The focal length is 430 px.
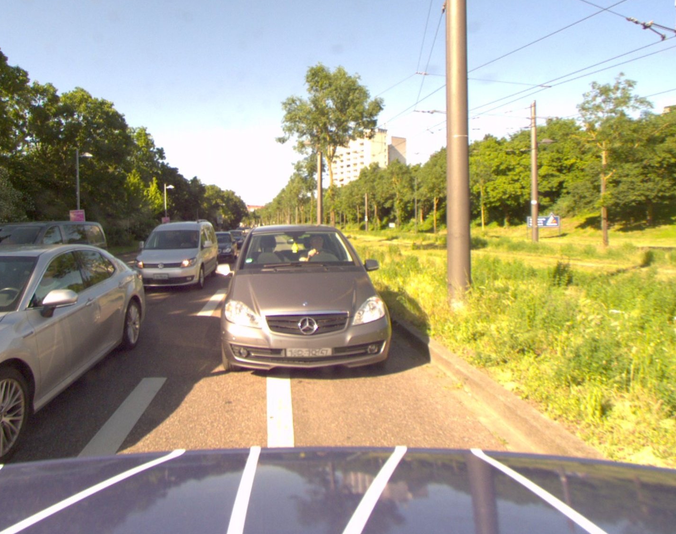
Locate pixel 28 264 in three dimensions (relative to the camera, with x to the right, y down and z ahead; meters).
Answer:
(-3.04, 0.00, 3.73)

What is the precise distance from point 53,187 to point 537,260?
29.8 m

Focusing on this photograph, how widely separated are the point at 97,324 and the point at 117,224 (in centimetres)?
3891

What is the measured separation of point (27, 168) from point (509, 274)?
2732 centimetres

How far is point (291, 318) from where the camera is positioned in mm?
4230

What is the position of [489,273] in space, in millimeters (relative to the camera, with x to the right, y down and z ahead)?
(3429, 104, 11241)

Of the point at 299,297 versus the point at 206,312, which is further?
the point at 206,312

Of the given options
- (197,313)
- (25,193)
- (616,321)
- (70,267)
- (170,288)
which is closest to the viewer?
(70,267)

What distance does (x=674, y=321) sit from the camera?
20.2ft

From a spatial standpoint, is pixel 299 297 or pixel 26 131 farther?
pixel 26 131

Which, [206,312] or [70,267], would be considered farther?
[206,312]

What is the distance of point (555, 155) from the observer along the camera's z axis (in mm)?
51338

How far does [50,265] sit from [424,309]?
499 centimetres

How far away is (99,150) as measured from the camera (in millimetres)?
30996

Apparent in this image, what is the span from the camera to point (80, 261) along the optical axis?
4473 mm

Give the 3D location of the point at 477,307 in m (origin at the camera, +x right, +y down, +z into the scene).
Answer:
(1.75, 0.52, 6.30)

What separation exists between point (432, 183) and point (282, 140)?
71.5 ft

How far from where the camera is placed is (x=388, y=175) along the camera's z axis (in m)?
51.9

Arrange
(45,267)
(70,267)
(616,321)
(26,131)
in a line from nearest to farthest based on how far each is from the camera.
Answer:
1. (45,267)
2. (70,267)
3. (616,321)
4. (26,131)

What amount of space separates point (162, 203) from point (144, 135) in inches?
422

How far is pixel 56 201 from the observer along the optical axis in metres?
24.7

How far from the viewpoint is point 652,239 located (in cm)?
3701

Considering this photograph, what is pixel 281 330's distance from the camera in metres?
4.05
